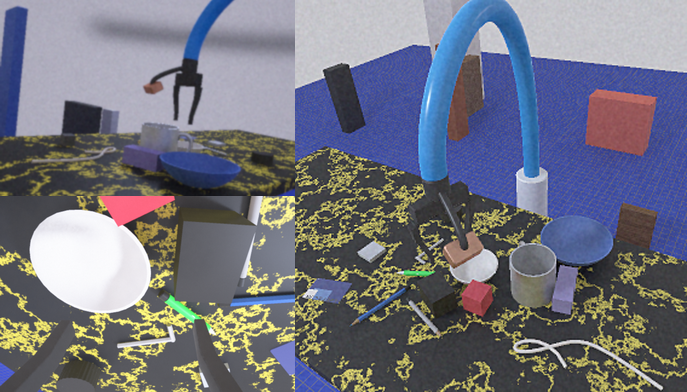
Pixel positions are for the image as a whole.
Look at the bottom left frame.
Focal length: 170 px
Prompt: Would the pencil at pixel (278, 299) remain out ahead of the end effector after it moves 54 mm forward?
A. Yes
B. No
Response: A

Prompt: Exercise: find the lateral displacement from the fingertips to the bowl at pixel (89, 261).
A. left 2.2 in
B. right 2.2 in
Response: A

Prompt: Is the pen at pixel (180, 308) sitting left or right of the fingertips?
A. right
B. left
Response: A

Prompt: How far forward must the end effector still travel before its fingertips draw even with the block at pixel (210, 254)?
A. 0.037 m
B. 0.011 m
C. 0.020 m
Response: A

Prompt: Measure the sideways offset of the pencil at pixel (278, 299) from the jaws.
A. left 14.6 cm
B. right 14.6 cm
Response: B

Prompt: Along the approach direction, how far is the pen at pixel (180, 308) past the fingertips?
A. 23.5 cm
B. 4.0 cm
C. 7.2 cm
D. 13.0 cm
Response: C

